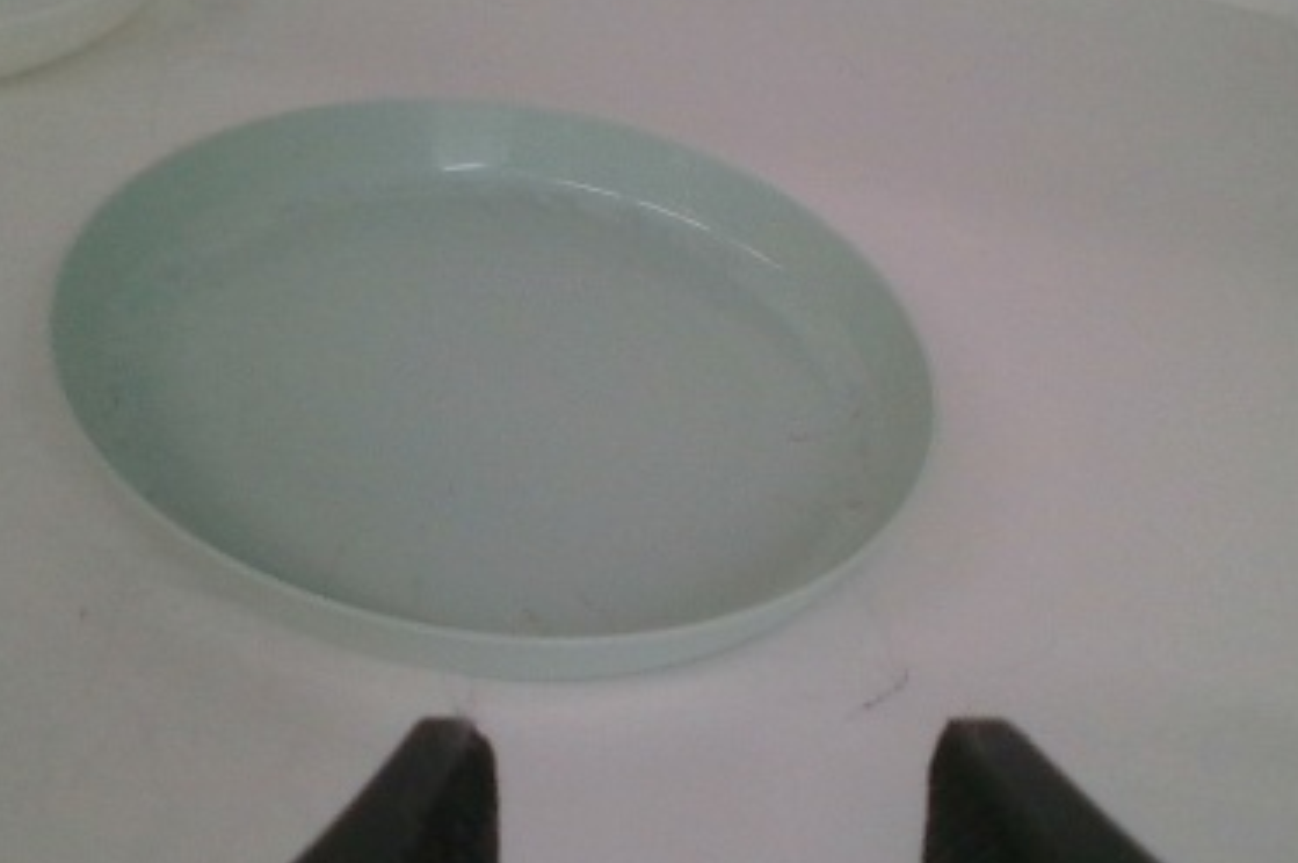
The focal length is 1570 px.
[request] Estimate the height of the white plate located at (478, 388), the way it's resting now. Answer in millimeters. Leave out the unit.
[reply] 16
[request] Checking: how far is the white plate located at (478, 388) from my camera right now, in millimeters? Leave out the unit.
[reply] 347
